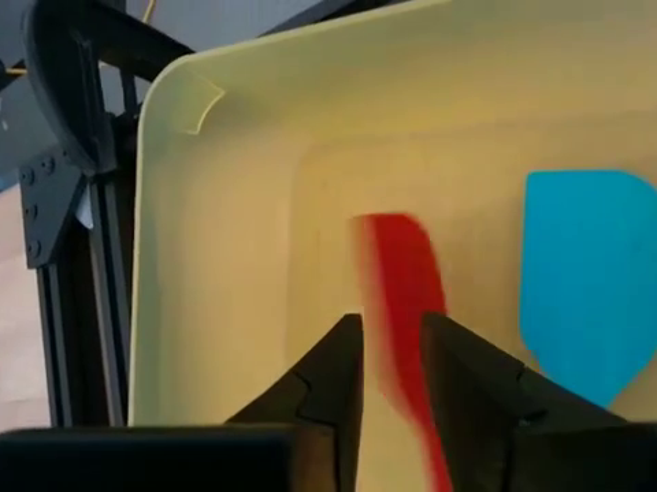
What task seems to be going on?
Picking up or placing a red utensil
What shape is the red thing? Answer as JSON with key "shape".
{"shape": "long and narrow"}
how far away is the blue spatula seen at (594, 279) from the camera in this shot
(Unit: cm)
Roughly 13.2 centimeters
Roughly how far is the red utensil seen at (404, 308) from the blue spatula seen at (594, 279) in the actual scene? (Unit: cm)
Roughly 6.3 centimeters
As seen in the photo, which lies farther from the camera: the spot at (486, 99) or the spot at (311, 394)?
The spot at (486, 99)
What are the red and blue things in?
They are in a pale yellow plastic bin.
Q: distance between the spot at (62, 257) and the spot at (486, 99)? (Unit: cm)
Roughly 21.8 centimeters
